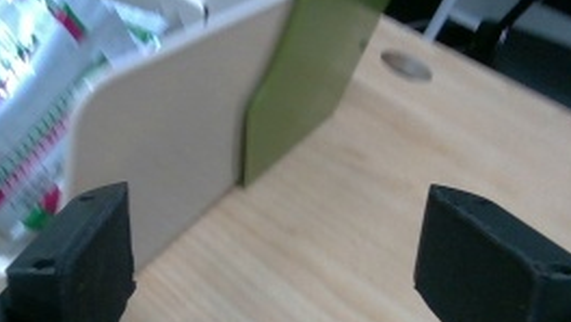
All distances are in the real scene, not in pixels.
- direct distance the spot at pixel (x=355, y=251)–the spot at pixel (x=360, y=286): 2 cm
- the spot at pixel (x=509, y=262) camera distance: 8 cm
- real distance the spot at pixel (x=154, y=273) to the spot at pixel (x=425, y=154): 22 cm
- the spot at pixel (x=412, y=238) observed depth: 27 cm
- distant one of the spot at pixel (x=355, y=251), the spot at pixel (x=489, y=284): the spot at pixel (x=355, y=251)
